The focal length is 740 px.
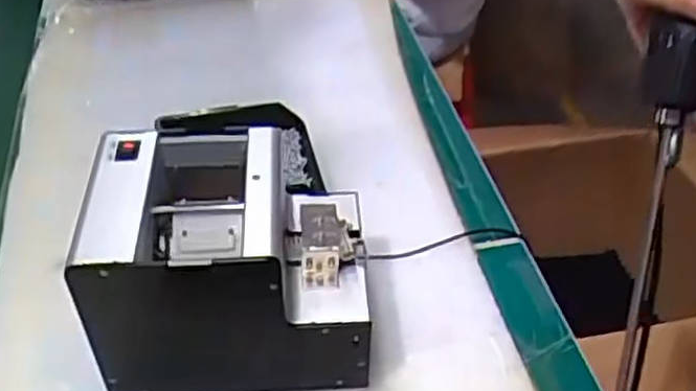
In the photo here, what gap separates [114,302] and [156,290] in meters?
0.030

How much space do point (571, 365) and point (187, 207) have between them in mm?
301

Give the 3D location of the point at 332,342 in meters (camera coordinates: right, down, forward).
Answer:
(-0.010, 0.097, 0.489)

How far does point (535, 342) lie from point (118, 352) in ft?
0.995

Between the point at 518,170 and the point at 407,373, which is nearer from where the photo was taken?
the point at 407,373

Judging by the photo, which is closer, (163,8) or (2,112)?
(163,8)

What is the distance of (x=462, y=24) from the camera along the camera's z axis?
1.386 m

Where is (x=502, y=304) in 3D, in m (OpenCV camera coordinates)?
(0.124, 0.088, 0.595)

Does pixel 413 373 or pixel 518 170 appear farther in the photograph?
pixel 518 170

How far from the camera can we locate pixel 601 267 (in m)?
1.341

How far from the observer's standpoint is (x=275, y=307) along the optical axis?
0.458 meters

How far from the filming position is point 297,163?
65.7 cm

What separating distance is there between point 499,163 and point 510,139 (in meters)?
0.063

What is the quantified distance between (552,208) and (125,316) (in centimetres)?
110.0

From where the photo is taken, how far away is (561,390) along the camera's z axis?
0.529 m

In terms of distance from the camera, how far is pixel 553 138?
48.66 inches

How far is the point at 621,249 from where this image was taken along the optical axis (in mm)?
1460

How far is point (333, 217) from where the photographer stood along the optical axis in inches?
19.98

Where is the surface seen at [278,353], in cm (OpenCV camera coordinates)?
(-4.6, 10.5, 49.2)

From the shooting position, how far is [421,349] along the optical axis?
21.45 inches

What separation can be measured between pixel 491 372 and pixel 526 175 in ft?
2.734

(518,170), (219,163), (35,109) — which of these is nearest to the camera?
(219,163)

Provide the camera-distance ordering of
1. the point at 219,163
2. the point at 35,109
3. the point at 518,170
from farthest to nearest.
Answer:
the point at 518,170 > the point at 35,109 > the point at 219,163
